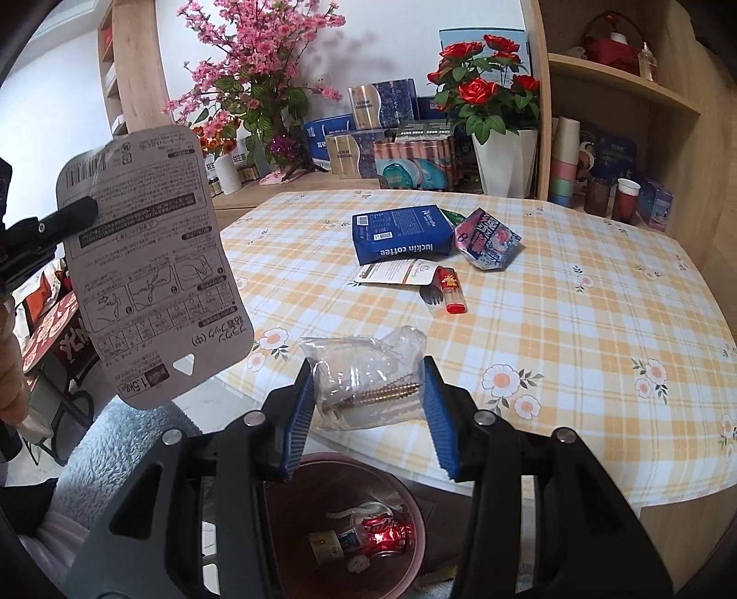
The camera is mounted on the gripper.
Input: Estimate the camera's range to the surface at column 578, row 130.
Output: 423 mm.
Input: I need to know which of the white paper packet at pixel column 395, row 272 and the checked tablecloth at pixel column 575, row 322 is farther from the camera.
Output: The white paper packet.
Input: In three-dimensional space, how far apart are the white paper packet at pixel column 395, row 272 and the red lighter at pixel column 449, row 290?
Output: 76 mm.
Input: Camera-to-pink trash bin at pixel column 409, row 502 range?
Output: 291 mm.
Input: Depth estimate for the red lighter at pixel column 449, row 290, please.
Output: 352 mm.
